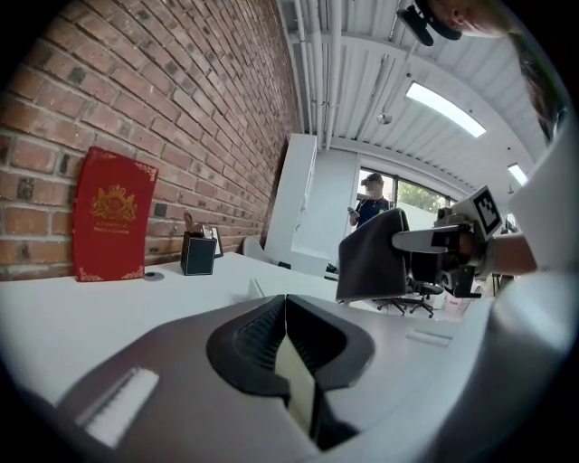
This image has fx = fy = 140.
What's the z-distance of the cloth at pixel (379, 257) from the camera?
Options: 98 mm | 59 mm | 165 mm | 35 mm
165 mm
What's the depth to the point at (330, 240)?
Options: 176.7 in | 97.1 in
97.1 in
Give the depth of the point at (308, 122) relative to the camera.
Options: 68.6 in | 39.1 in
68.6 in
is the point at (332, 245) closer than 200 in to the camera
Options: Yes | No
Yes
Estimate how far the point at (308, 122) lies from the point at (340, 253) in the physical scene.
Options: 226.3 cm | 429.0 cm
226.3 cm
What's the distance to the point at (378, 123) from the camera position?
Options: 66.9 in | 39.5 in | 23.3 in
66.9 in
